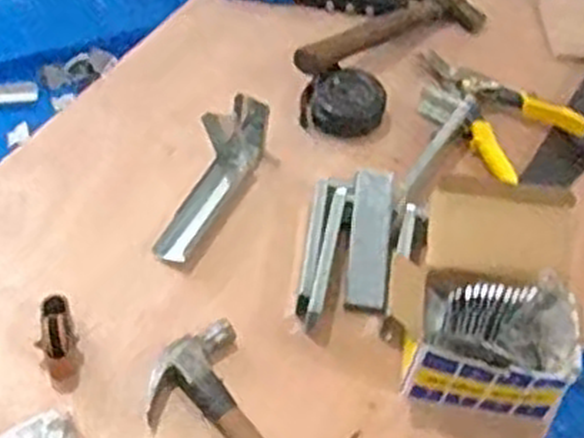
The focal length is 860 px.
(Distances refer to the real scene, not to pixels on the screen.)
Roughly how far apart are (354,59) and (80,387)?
0.497m

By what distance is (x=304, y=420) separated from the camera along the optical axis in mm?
745

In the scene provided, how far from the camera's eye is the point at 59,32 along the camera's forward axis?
201.7cm

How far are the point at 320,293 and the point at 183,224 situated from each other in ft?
0.538

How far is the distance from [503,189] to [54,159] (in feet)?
1.490

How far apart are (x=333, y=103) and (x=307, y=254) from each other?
0.669 feet

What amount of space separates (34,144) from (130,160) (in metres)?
0.104

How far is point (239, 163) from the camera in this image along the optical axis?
35.66 inches

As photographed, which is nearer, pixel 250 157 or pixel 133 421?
pixel 133 421

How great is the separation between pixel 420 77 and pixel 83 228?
42.9 cm

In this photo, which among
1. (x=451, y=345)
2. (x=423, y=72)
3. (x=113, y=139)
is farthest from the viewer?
(x=423, y=72)

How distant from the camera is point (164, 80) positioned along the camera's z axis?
0.955 meters

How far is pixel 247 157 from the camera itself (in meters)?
0.912

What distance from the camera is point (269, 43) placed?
1000 millimetres

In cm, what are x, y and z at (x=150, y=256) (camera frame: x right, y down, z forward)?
(-13.8, 3.6, 83.8)

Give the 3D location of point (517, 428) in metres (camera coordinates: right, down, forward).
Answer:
(0.195, 0.181, 0.747)

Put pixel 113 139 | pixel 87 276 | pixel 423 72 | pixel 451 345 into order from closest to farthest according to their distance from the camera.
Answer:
pixel 451 345
pixel 87 276
pixel 113 139
pixel 423 72

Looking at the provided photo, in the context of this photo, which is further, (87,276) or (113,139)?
(113,139)

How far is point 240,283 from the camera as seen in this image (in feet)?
2.700

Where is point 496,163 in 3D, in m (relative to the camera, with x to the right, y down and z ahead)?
(0.221, -0.060, 0.935)

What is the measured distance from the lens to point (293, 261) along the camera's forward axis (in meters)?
0.841

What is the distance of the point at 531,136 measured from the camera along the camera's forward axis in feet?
3.172

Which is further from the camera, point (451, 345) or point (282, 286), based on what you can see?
point (282, 286)
